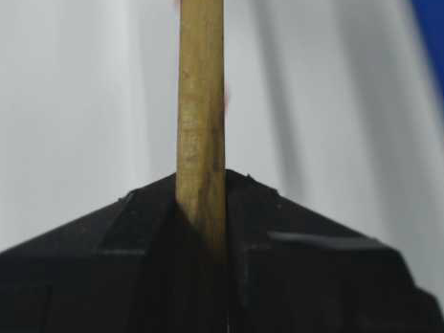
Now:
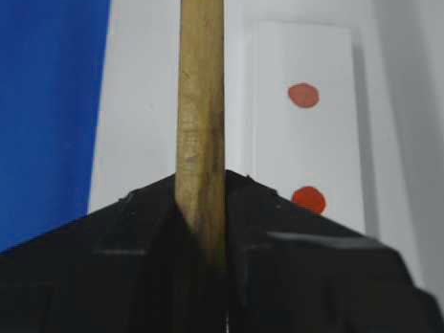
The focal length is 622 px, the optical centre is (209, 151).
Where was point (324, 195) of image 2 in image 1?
out of view
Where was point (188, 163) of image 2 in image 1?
moved
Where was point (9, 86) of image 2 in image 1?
out of view
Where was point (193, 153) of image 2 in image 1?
moved
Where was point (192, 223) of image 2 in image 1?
moved
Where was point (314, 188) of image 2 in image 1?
out of view
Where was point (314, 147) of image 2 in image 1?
out of view
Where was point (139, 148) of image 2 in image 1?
out of view
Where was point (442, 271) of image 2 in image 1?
[335, 57]
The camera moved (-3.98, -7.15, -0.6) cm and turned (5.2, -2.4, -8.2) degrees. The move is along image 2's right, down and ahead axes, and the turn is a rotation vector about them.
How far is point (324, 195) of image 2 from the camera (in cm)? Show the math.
Match in image 1: out of view, so can't triangulate
Depth by eye ~ 31.5 cm
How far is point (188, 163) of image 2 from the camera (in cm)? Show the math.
Match in image 1: it moved, so can't triangulate
Depth by eye ~ 12.9 cm
